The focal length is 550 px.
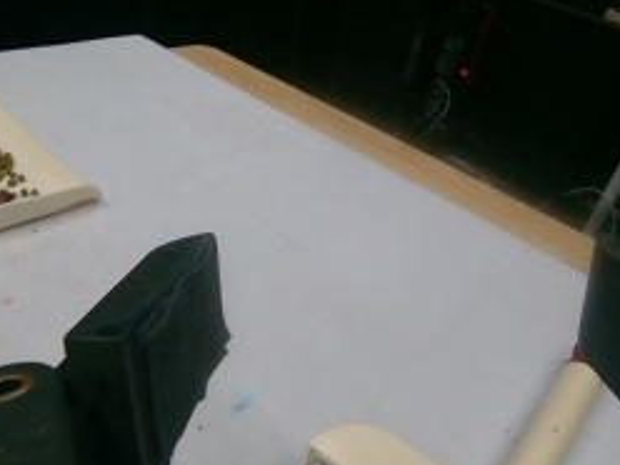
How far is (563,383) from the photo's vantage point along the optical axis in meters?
0.274

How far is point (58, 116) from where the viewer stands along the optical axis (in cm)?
47.5

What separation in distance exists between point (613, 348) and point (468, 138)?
2.042 m

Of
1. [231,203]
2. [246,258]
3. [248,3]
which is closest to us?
[246,258]

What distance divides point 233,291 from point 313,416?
0.321 ft

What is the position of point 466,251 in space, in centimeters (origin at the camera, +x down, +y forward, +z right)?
(1.4, 40.1, 11.8)

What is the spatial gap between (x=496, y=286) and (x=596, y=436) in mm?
122

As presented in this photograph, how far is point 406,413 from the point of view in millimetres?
273

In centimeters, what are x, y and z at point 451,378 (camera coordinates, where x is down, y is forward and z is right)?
(8.2, 29.7, 8.0)

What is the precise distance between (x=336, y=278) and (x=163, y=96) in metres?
0.293

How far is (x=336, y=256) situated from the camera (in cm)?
37.3

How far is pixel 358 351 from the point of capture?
0.304 m

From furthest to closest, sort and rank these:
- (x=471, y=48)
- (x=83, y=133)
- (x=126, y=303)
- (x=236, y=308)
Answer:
(x=471, y=48) > (x=83, y=133) > (x=236, y=308) > (x=126, y=303)

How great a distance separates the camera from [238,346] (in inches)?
11.66

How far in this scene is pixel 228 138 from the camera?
1.607 ft

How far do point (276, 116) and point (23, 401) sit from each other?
49.9 cm

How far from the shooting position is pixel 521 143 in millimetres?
1808

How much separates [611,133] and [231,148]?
4.628ft

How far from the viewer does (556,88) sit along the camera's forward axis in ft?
5.396

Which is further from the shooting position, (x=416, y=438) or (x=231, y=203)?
(x=231, y=203)

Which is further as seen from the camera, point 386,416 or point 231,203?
point 231,203

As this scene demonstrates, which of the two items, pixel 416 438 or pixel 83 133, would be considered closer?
pixel 416 438

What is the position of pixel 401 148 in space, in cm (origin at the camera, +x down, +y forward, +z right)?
(-8.8, 57.1, 9.7)
